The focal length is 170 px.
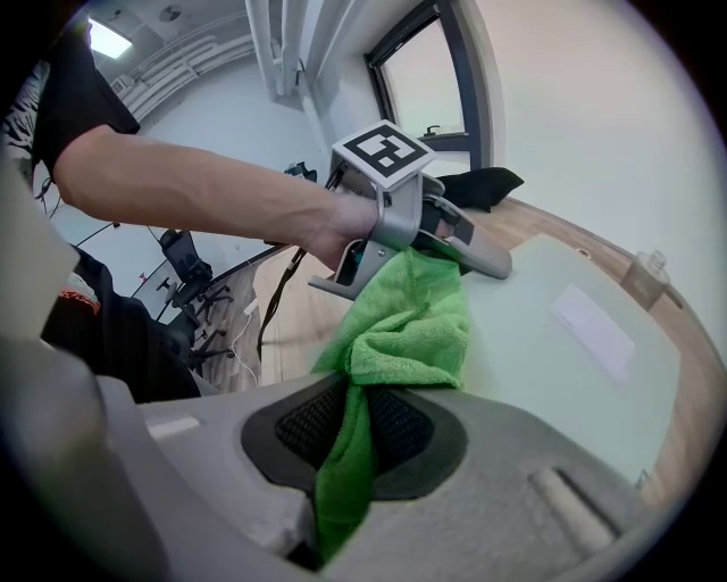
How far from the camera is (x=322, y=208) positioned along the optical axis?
12.1 centimetres

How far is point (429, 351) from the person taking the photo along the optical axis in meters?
0.101

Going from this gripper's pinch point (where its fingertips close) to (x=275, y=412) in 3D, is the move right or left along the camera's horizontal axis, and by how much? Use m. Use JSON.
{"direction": "left", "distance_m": 0.025}

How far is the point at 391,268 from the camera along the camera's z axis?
0.410 ft

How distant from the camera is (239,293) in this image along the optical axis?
1.921 metres

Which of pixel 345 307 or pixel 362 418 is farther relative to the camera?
pixel 345 307

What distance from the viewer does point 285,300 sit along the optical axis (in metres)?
0.297

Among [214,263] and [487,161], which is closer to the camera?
[487,161]

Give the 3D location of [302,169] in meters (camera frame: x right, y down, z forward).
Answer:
(-0.621, -1.267, 1.591)

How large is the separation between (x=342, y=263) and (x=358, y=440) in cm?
12.7

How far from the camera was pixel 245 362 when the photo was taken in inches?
45.24

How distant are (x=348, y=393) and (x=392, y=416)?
3.3 centimetres

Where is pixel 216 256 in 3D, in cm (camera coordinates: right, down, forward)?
(-228.6, -49.3, 223.8)

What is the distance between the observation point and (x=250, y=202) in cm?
11.1

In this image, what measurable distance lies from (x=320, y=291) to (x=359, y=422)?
21.9 centimetres

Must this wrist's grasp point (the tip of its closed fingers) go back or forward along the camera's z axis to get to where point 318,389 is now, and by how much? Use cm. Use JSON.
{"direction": "back", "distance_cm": 3.0}

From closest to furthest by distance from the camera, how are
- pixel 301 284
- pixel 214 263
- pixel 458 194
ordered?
pixel 301 284 < pixel 458 194 < pixel 214 263

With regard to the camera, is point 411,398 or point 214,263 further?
point 214,263

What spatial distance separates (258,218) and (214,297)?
2566mm

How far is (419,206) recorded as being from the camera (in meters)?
0.107

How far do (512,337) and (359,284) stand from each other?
4.90 inches

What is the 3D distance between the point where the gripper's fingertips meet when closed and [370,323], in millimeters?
33

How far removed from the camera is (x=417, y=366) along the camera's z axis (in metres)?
0.086

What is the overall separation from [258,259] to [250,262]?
0.144 metres

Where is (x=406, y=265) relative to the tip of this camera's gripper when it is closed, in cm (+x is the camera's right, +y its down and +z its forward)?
(4.2, -7.0, 2.0)

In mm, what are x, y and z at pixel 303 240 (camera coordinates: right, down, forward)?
(-46, -38, 134)

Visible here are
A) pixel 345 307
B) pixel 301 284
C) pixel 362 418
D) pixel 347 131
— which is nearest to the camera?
pixel 362 418
